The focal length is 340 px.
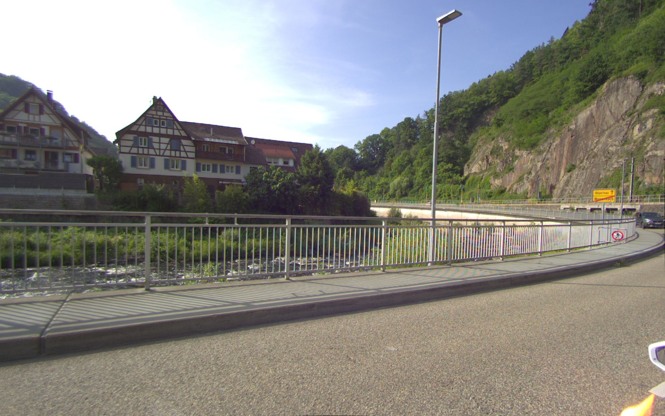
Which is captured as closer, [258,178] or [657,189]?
[258,178]

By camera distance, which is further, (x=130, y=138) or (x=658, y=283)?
(x=130, y=138)

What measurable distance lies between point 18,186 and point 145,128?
14339mm

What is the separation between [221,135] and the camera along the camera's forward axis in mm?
49245

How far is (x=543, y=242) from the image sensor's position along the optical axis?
12.2 metres

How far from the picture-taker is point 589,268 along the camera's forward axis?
1004 centimetres

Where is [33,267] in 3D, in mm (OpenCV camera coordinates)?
(-4143, 746, 4676)

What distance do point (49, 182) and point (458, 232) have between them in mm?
44964

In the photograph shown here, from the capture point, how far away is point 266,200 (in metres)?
50.5

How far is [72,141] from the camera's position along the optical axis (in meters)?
43.4

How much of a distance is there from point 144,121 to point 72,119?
35.9 feet

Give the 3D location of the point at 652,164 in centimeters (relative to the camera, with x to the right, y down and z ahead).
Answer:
(5566, -768, 5989)

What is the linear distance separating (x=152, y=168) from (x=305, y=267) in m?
45.3

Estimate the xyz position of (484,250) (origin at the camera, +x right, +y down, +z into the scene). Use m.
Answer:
(4.39, 1.13, 10.06)

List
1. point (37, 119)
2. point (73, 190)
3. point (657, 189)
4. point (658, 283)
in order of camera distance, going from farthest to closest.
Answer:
1. point (657, 189)
2. point (37, 119)
3. point (73, 190)
4. point (658, 283)

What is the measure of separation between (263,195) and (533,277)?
157ft

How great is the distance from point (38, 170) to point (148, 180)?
10.9m

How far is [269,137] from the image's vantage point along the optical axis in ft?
224

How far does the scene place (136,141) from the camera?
1729 inches

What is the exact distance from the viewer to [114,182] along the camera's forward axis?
39.6 metres

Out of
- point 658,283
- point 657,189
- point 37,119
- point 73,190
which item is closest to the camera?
point 658,283

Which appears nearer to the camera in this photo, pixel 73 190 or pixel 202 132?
pixel 73 190

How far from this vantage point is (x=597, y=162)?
7630 cm
